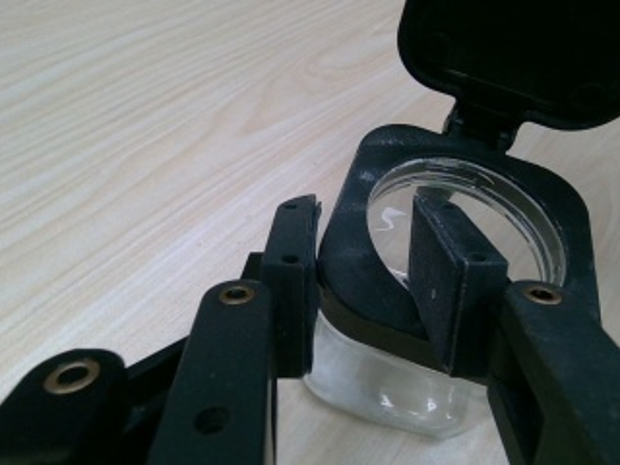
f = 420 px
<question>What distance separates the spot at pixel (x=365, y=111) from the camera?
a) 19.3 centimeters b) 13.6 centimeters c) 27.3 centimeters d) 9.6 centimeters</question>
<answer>c</answer>
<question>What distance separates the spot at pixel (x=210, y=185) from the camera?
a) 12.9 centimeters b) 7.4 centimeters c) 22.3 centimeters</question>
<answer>c</answer>
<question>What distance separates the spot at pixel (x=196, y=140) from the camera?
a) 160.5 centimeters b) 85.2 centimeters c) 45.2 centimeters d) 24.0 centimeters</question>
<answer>d</answer>
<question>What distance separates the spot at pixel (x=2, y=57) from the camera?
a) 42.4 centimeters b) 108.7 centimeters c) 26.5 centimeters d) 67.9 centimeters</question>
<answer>c</answer>
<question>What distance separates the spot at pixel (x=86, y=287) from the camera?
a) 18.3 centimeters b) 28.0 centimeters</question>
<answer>a</answer>
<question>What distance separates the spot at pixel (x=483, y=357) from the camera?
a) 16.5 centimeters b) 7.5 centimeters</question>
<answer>b</answer>
